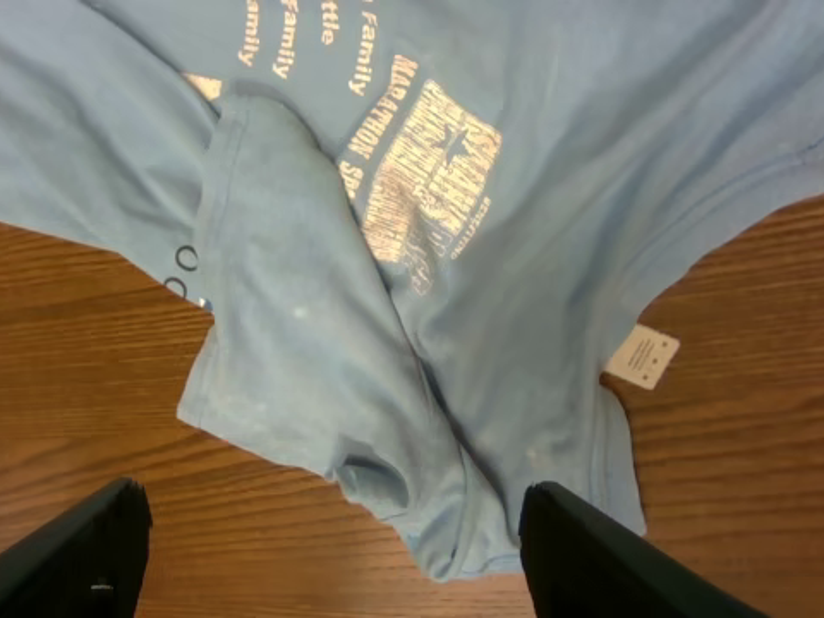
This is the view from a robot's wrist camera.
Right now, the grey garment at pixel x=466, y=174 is 20.5 centimeters from the gripper tips.
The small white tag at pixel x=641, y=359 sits 21.6 centimeters from the gripper's fingertips.
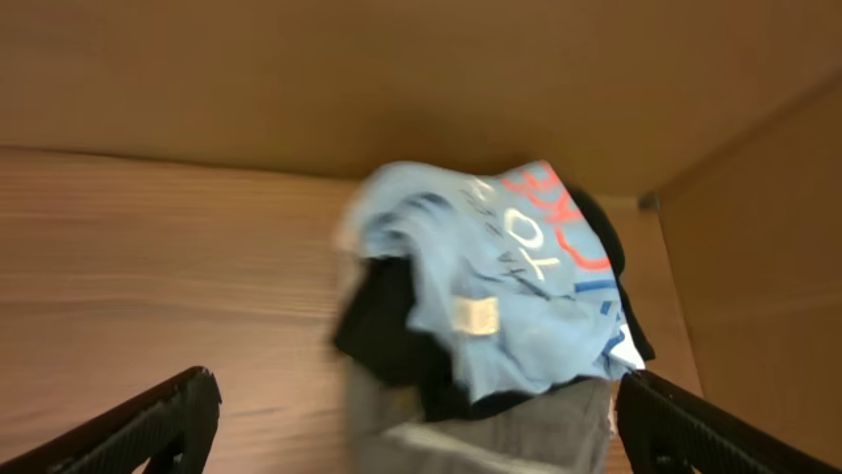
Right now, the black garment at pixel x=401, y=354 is 24.9 centimeters from the gripper tips.
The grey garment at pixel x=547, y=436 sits 33.3 centimeters from the gripper's fingertips.
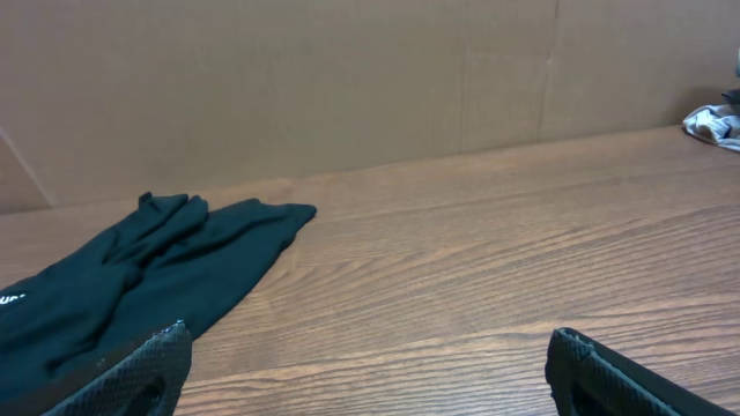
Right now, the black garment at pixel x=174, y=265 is 37.5 centimeters from the gripper tips.
